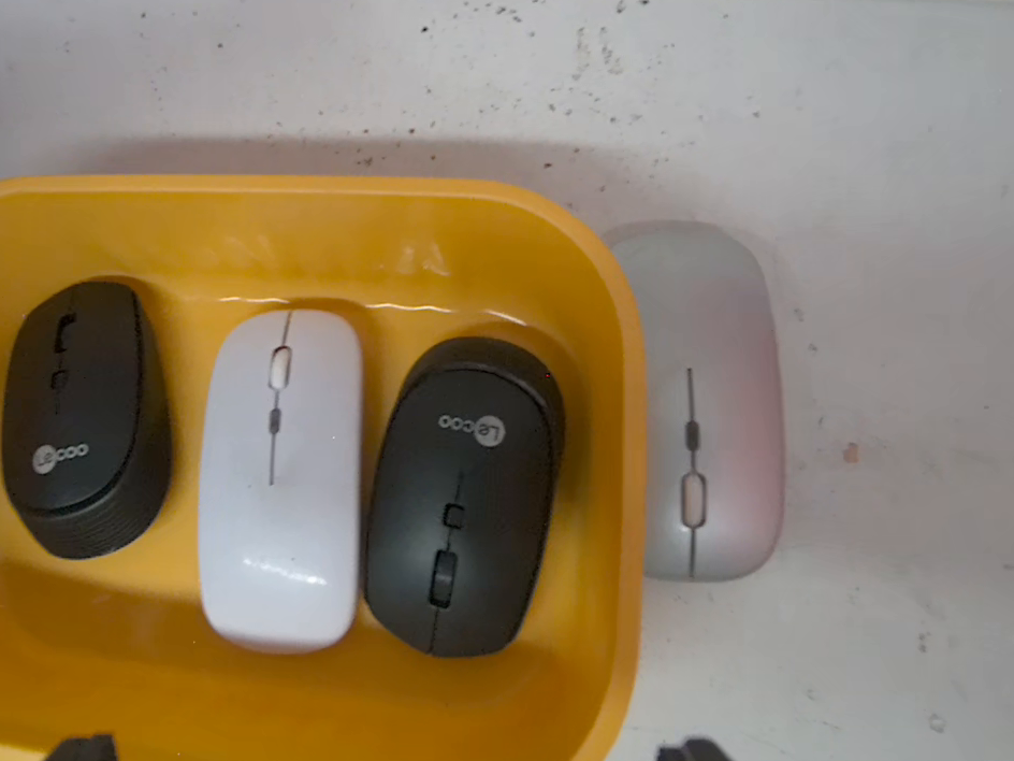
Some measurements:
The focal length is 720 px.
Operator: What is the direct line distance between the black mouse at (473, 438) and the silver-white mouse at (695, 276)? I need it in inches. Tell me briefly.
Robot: Looks like 3.7 in.
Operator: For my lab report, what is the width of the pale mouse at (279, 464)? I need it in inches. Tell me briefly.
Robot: 2.2 in
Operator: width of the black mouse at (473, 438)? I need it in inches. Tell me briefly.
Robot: It measures about 2.3 in.
